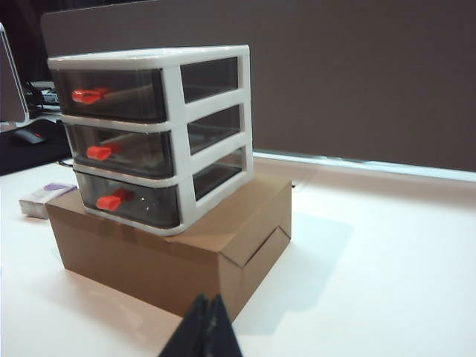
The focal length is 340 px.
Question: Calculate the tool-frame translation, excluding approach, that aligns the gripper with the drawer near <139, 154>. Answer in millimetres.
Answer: Left by 85 mm, down by 56 mm.

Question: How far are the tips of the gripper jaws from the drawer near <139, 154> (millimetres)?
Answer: 224 mm.

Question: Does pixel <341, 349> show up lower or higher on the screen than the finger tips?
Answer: Lower.

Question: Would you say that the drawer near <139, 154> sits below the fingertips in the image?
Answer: No.

